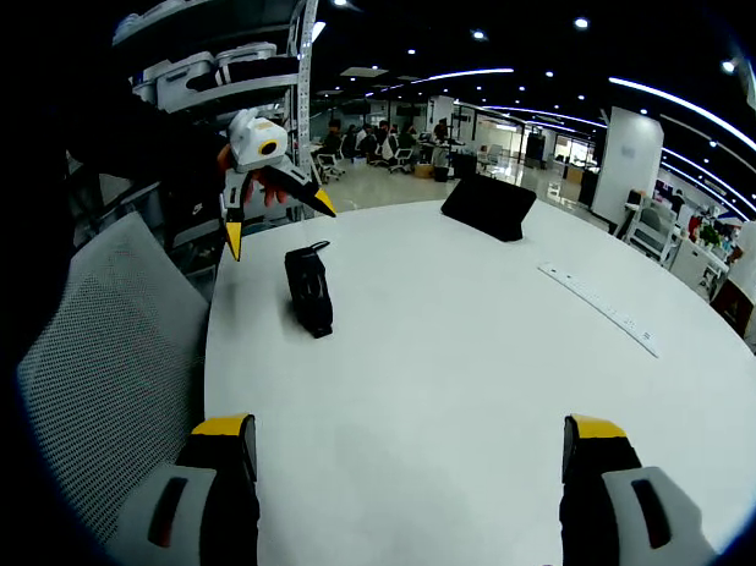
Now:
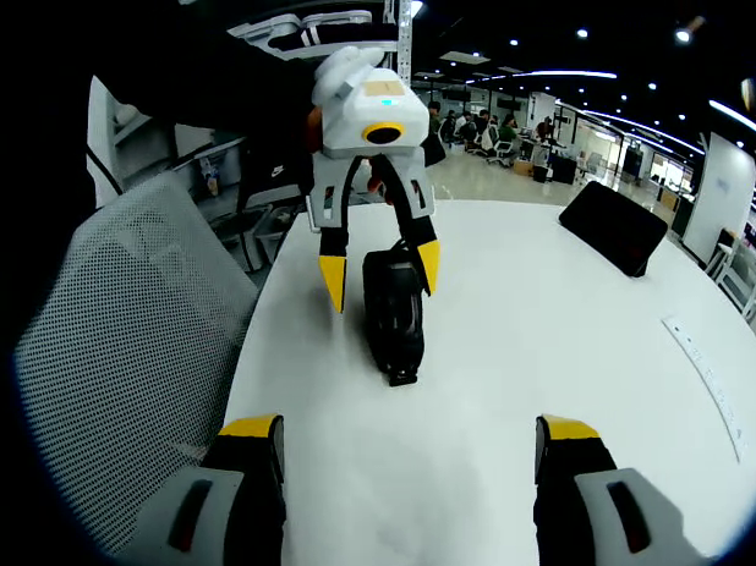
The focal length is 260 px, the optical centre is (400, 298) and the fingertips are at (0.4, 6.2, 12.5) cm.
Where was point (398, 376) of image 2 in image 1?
[318, 331]
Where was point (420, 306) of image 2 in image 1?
[324, 280]
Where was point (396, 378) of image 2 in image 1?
[318, 332]
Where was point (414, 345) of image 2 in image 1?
[324, 304]
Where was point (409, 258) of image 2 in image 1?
[314, 250]
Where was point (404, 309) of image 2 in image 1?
[313, 280]
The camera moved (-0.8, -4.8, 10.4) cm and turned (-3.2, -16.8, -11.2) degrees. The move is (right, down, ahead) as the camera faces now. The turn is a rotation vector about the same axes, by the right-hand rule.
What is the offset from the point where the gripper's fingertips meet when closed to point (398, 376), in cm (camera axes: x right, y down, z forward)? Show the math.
In image 1: (318, 331)
Lens distortion: small
Without the rotation = (318, 331) rotated by (3.2, 16.8, 11.2) degrees = (393, 307)
Parallax in y = 307 − 376 = -69 px
Pixels from centre = 307 − 298 = 9 px
Depth = (focal length × move down − pixels from centre × move ahead) / parallax = (260 × (-4.8) − 9 × 10.4) / (-69) = (-1248 − 93.6) / (-69) = -1341.6 / (-69) = 19.4 cm
Right of the camera ≈ -0.2 cm
Down from the camera ≈ 6.1 cm
From the fingertips = (right, down, depth) − fingertips = (-0.2, 6.1, 19.4) − (0.4, 6.2, 12.5) = (-0.6, -0.1, 6.9) cm
Between the fingers? no
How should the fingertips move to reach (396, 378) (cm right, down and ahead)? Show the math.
In image 1: (318, 332)
Lens distortion: small
Without the rotation = (318, 332) rotated by (3.2, 16.8, 11.2) degrees = (393, 308)
Parallax in y = 308 − 378 = -70 px
Pixels from centre = 308 − 298 = 10 px
Depth = (focal length × move down − pixels from centre × move ahead) / parallax = (260 × (-4.8) − 10 × 10.4) / (-70) = (-1248 − 104) / (-70) = -1352 / (-70) = 19.3 cm
Right of the camera ≈ -0.3 cm
Down from the camera ≈ 6.2 cm
From the fingertips = (right, down, depth) − fingertips = (-0.3, 6.2, 19.3) − (0.4, 6.2, 12.5) = (-0.7, 0.0, 6.8) cm
Between the fingers? no
